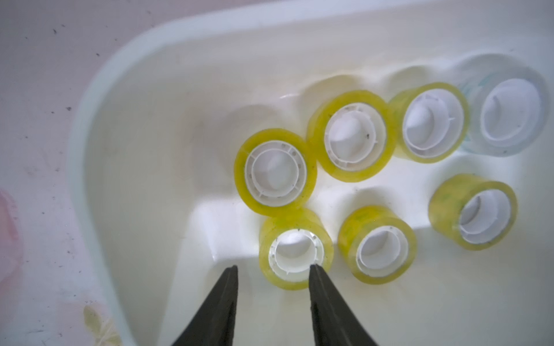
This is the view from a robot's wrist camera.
Ignoring left-right and up-down, how far ahead of the fingers along the tool axis is the yellow tape roll near (456, 207)?
[a] 2.7 centimeters [b] 3.9 centimeters
[b] 3.9 centimeters
Report the horizontal and vertical correction that brings the gripper in line with the yellow tape roll near (456, 207).
[a] left: 11.8 centimeters, up: 1.1 centimeters [b] right: 11.8 centimeters, up: 1.1 centimeters
[b] right: 11.8 centimeters, up: 1.1 centimeters
